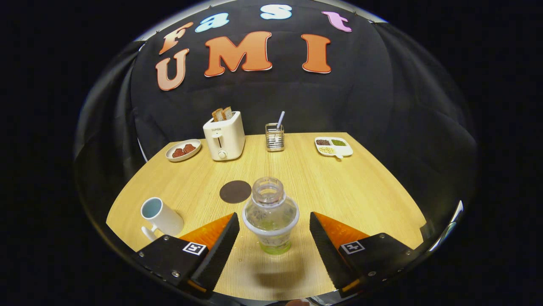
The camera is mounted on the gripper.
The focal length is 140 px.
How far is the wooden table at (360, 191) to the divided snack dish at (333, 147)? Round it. 26 centimeters
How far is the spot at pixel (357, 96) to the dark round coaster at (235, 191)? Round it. 76 centimeters
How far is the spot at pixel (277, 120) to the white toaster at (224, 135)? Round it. 33 centimeters
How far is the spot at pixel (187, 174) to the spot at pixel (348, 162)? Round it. 59 centimeters
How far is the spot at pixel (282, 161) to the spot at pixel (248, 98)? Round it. 41 centimeters
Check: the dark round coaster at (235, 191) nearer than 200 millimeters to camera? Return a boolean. False
